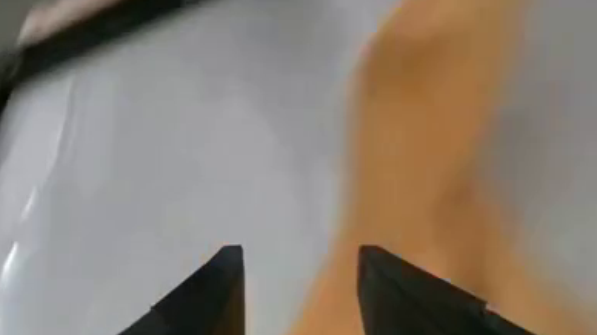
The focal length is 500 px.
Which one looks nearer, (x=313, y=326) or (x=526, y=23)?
(x=313, y=326)

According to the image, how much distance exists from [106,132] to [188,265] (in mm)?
200

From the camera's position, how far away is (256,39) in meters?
0.48

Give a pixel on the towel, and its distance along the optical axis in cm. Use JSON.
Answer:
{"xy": [437, 109], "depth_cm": 36.1}

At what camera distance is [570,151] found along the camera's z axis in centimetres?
31.0

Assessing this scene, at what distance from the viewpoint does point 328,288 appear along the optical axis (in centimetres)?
31.2

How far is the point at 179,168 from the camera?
16.67 inches

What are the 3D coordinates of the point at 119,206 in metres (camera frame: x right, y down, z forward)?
(-0.157, 0.034, 0.423)

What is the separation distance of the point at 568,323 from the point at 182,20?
0.47 meters

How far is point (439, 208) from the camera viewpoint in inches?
12.47

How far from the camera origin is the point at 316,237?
0.34 metres

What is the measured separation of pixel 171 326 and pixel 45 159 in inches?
19.91

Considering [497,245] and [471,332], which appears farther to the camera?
[497,245]

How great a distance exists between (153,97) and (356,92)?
0.21 m

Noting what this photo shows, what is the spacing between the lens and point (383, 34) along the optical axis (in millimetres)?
425

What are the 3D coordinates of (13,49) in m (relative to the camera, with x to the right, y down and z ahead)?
(-0.383, -0.158, 0.644)

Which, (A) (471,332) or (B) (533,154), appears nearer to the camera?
(A) (471,332)

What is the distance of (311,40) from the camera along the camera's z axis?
17.88 inches
